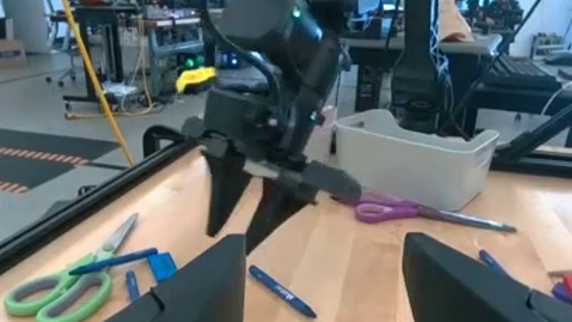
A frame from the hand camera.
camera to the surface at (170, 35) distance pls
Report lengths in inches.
Approximately 192.5in.
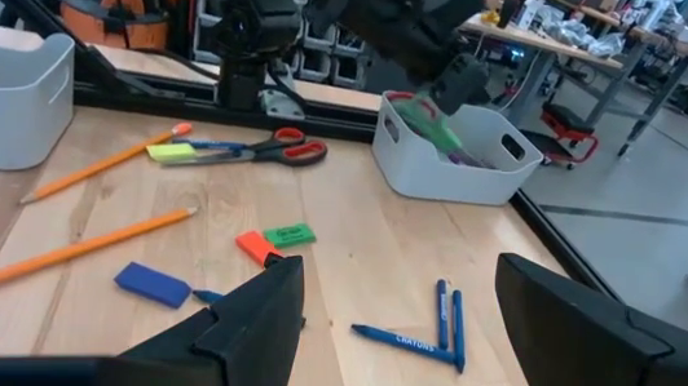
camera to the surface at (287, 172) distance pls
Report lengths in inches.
Approximately 19.1in.
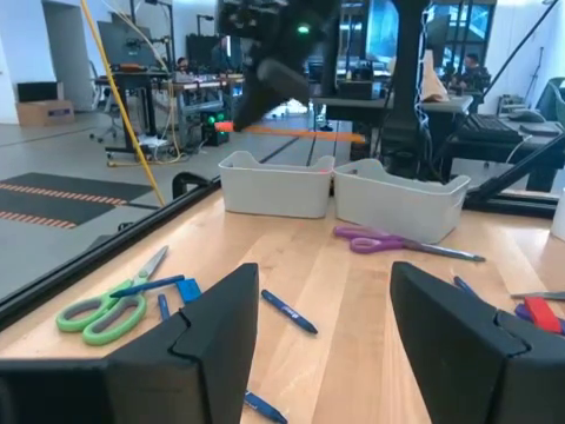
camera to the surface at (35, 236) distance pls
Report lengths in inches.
Approximately 98.9in.
